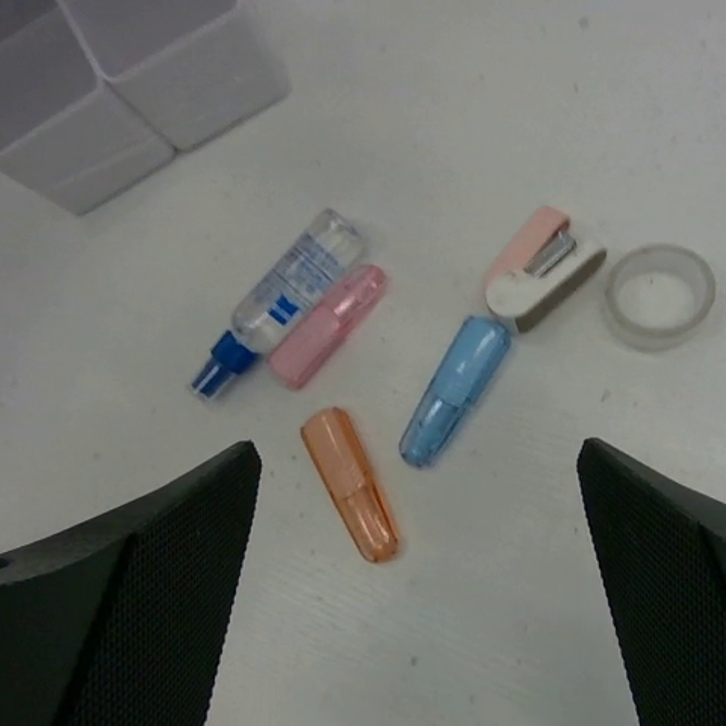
**Question:** Which half of the photo should I crop off to remove the blue cap near (478, 348), right or left?
**Answer:** right

**Question:** Sliding the blue cap near (478, 348) toward the pink highlighter near (354, 295)? Push it right or left, as the camera sees it?
**Answer:** left

